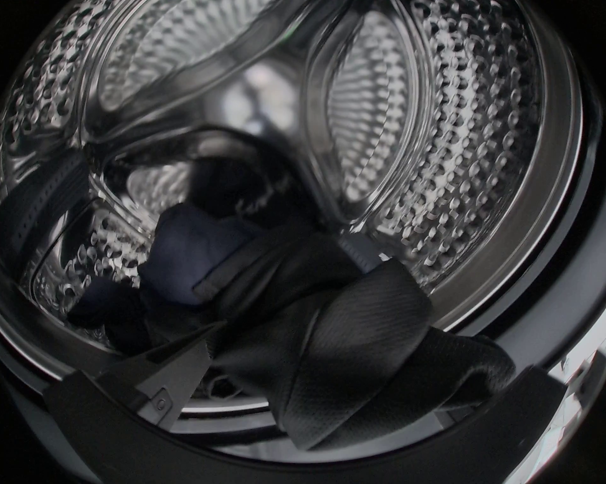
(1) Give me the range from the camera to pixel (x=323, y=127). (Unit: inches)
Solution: About 6.5 in.
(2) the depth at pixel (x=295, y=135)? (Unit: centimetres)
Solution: Its depth is about 16.7 cm.
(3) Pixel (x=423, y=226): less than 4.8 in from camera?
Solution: No
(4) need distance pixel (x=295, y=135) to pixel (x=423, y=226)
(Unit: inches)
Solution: roughly 8.7 in
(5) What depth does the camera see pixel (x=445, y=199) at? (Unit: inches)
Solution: Maybe 7.3 in.
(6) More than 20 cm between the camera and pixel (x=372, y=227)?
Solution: Yes
